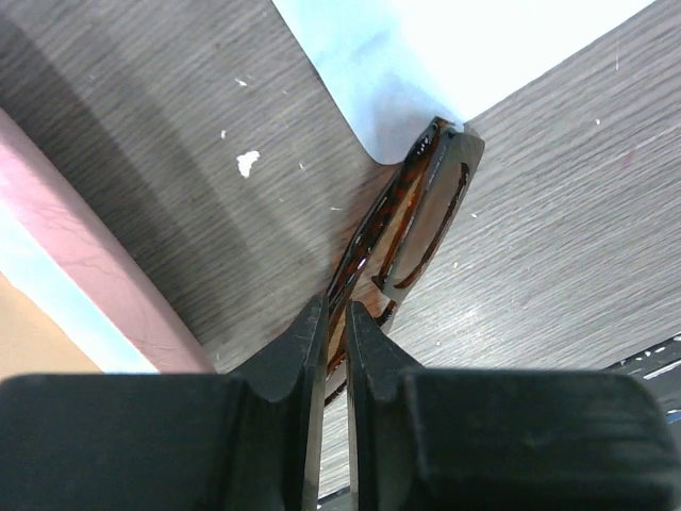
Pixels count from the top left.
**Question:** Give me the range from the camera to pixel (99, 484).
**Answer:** About 0.029m

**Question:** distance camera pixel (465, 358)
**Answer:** About 0.209m

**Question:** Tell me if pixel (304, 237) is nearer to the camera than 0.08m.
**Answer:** No

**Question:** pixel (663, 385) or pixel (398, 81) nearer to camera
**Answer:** Pixel (398, 81)

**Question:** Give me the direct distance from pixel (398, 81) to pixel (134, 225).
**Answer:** About 0.111m

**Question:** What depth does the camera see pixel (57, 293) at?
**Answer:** About 0.157m

